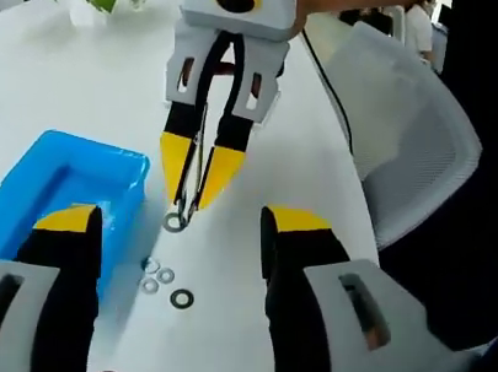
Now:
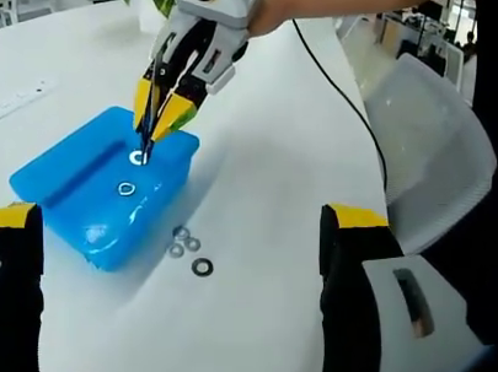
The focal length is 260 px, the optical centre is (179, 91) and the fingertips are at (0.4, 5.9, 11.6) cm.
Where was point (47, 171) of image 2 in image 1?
out of view
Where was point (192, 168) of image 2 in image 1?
[147, 191]
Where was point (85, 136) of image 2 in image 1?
[28, 168]
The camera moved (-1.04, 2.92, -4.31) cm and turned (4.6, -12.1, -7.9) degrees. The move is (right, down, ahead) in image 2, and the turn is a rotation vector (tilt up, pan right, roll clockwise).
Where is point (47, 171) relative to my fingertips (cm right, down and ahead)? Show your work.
Match in image 1: out of view, so can't triangulate
Depth ~ 23.3 cm
Right of the camera ~ -13.6 cm
Down from the camera ~ 8.2 cm
Offset = (right, down, depth) - fingertips = (-13.6, 8.2, 23.3) - (0.4, 5.9, 11.6) = (-14.0, 2.3, 11.7) cm
Between the fingers? no
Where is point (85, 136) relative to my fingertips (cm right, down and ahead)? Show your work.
Match in image 1: (28, 168)
Lens distortion: too large to triangulate
Depth ~ 27.8 cm
Right of the camera ~ -10.7 cm
Down from the camera ~ 5.2 cm
Offset = (right, down, depth) - fingertips = (-10.7, 5.2, 27.8) - (0.4, 5.9, 11.6) = (-11.1, -0.7, 16.2) cm
Between the fingers? no
